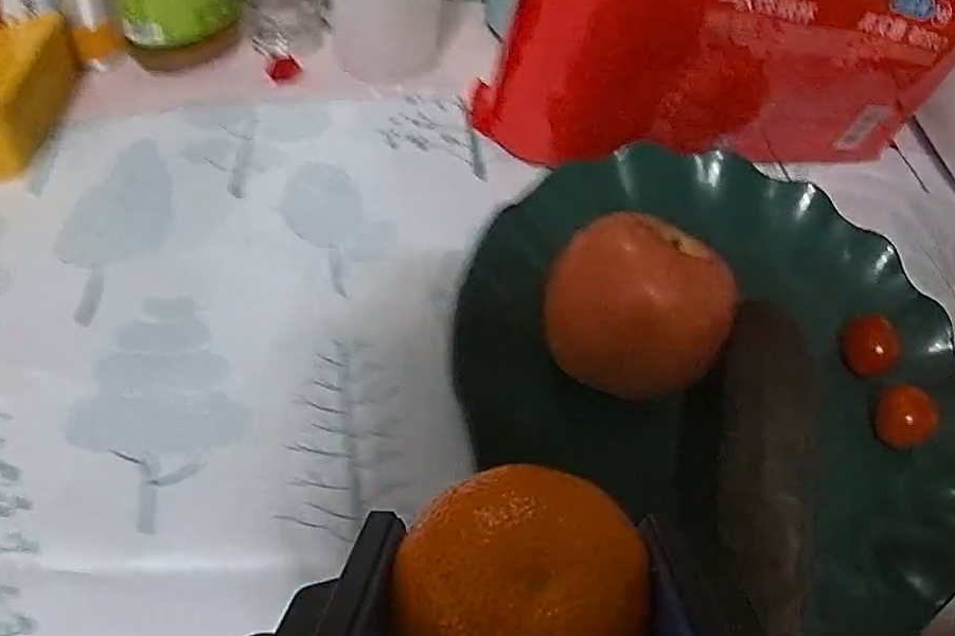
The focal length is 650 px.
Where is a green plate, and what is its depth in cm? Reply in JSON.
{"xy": [895, 516], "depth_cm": 23.4}
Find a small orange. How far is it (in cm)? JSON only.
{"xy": [517, 578], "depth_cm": 9.2}
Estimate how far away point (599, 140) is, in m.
0.294
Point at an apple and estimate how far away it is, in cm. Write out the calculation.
Location: (641, 301)
Endpoints: (551, 266), (719, 350)
Size in the image = sqrt((719 - 551)^2 + (350 - 266)^2) = 188 px
True size ≈ 6.4 cm
Depth = focal length * true size / size in the image = 650 * 6.4 / 188 = 22.1 cm
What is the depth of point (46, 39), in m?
0.264
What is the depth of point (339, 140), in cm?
30.7
